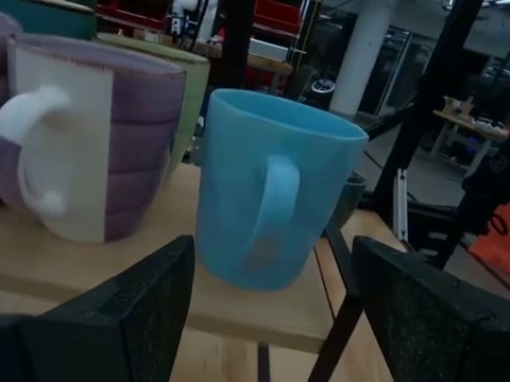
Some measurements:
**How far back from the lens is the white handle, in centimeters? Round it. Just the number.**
13

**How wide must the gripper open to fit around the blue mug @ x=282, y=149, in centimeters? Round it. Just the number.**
7

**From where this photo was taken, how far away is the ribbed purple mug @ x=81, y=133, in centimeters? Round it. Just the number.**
16

